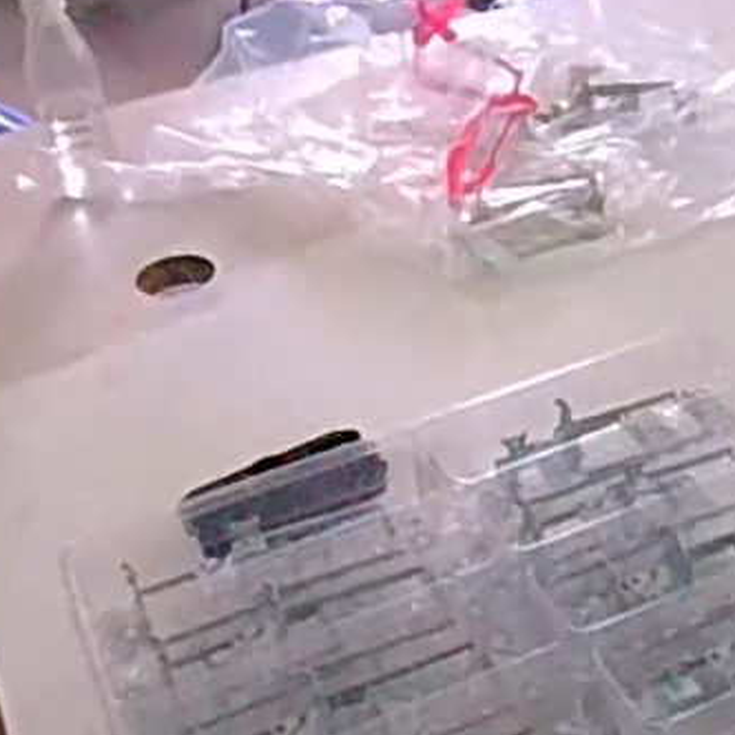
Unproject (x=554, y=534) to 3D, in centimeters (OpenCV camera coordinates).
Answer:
(8.3, 7.4, 53.8)

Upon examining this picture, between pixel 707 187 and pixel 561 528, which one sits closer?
pixel 561 528

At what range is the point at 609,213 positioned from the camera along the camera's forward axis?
2.996 ft

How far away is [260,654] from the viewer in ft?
1.643

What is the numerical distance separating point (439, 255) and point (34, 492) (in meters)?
0.330

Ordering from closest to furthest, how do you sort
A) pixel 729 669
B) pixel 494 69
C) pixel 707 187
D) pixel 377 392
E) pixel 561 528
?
pixel 729 669 → pixel 561 528 → pixel 377 392 → pixel 707 187 → pixel 494 69

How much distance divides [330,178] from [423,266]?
0.138 metres

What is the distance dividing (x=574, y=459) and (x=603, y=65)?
0.632 metres

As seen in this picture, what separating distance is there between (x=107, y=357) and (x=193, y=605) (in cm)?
32.4

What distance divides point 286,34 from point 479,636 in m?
0.713

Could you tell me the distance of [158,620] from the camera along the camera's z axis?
1.706ft

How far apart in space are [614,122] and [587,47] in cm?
14.9

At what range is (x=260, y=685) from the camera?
487 millimetres

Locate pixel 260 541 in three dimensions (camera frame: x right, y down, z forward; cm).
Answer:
(-4.7, 7.7, 54.9)

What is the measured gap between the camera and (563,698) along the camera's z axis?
1.522 ft

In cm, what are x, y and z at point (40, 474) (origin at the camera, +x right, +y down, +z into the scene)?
(-18.7, 6.2, 72.0)

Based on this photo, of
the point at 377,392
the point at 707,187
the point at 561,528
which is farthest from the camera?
the point at 707,187

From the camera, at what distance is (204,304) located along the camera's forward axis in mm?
880

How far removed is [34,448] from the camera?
0.736 m

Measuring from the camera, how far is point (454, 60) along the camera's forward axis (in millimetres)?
1088

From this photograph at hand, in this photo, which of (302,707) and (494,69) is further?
(494,69)

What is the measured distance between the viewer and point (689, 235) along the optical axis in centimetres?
86.2

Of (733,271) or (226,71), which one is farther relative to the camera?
(226,71)
